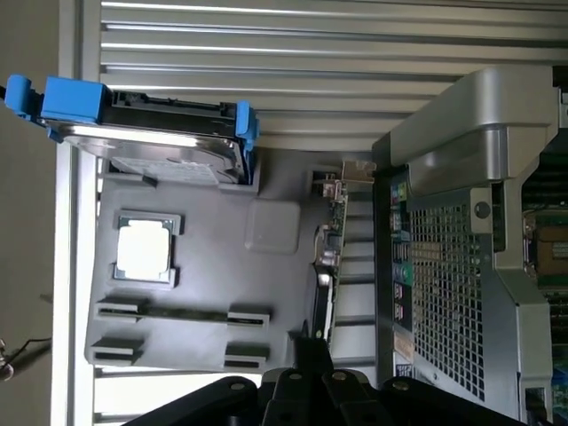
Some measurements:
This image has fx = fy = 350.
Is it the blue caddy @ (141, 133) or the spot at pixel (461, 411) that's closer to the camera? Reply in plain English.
The closer one is the spot at pixel (461, 411).
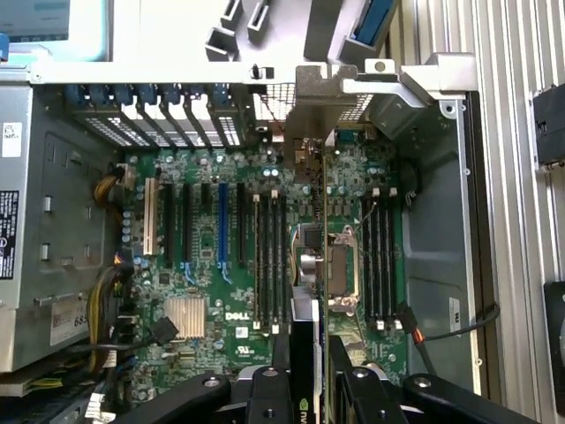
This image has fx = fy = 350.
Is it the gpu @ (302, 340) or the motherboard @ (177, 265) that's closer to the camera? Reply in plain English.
The closer one is the gpu.
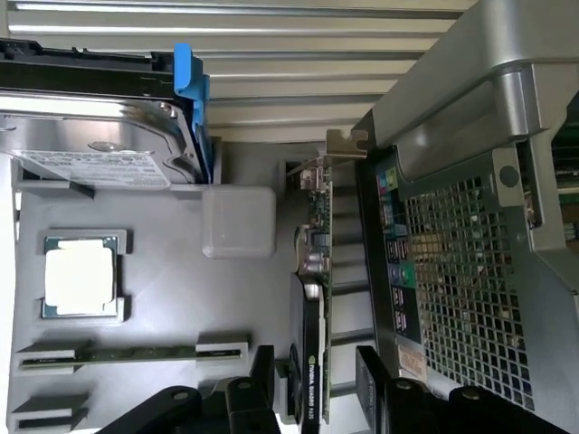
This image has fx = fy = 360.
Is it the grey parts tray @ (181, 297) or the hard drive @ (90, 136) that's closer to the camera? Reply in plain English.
The closer one is the hard drive.
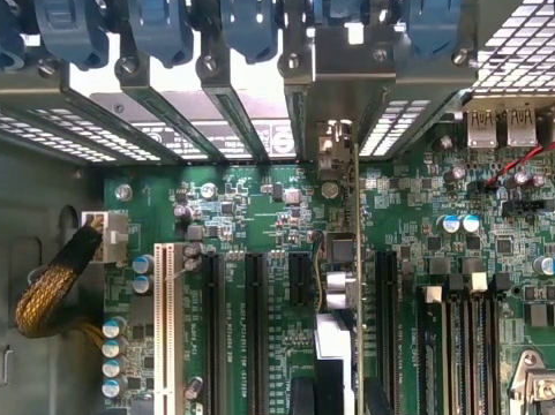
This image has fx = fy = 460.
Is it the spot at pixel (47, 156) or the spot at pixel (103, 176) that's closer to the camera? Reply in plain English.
The closer one is the spot at pixel (47, 156).
